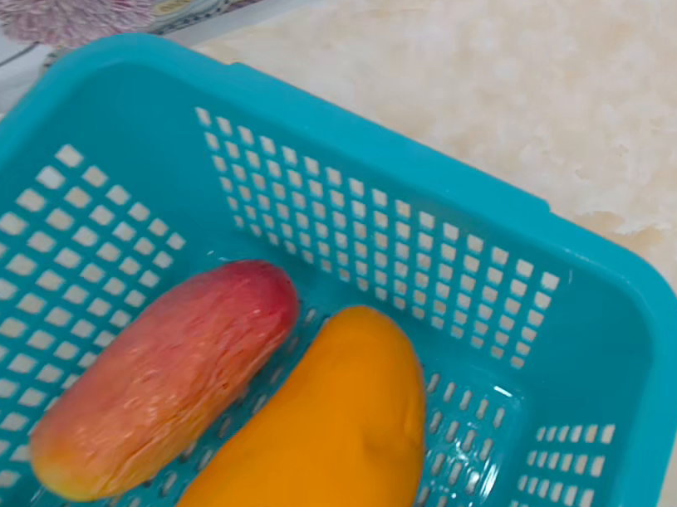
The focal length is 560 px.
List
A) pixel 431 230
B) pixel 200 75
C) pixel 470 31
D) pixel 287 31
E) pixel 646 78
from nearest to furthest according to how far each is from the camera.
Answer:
pixel 431 230, pixel 200 75, pixel 646 78, pixel 470 31, pixel 287 31

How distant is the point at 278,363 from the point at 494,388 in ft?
0.35

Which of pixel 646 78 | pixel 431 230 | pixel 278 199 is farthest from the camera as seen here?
pixel 646 78

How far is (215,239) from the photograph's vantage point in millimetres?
319

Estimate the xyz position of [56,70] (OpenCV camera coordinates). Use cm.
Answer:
(-10.5, -6.7, 25.0)

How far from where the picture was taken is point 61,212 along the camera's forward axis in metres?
0.28

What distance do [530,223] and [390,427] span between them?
9.3cm

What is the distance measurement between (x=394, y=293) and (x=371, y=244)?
3.2 centimetres

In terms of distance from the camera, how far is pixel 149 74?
249mm

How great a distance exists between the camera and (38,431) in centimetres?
25.7

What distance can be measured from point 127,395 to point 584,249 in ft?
0.62

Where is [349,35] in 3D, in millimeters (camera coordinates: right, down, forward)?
(10, -134, 371)

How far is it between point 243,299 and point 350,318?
0.05m

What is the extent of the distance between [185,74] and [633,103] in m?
0.25

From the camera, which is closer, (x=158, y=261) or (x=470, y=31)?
(x=158, y=261)

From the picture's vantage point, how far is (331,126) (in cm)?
21.9

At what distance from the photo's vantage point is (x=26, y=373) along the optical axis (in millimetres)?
271

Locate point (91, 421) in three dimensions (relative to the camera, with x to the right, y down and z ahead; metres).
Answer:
(-0.091, 0.061, 0.250)

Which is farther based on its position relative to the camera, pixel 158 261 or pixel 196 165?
pixel 158 261

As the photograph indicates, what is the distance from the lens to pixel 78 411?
25.2cm

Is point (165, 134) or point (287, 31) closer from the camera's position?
point (165, 134)

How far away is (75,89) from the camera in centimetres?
24.7

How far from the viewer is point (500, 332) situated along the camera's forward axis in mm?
242
